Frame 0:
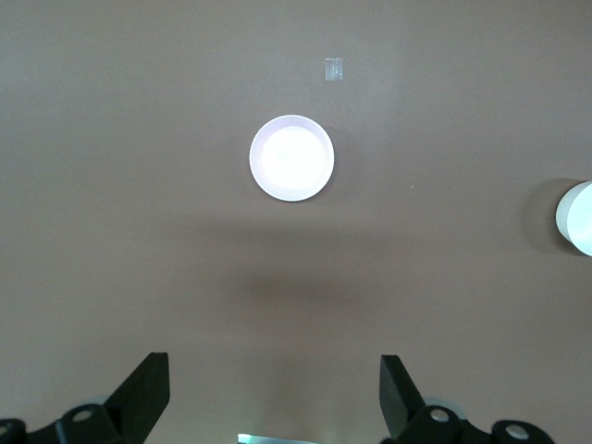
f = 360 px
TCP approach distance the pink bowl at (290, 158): 0.389 m
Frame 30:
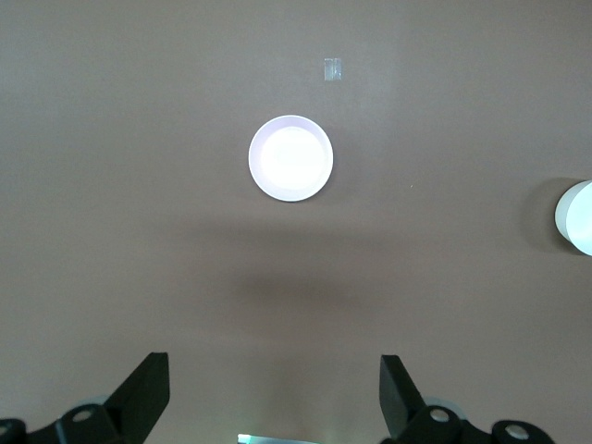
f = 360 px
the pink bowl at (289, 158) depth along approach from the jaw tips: 0.389 m
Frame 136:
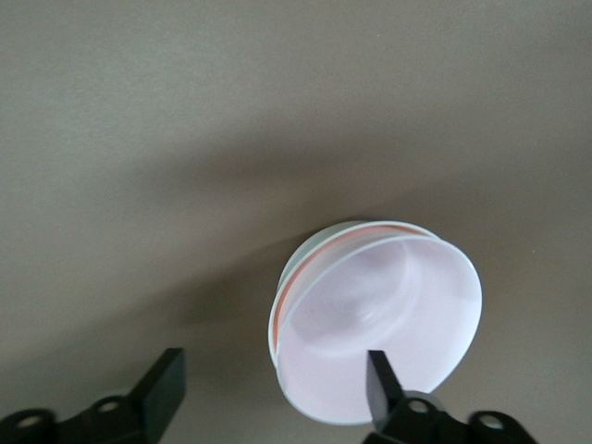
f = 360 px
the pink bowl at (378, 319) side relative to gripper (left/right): right
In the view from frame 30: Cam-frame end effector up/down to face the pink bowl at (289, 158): up
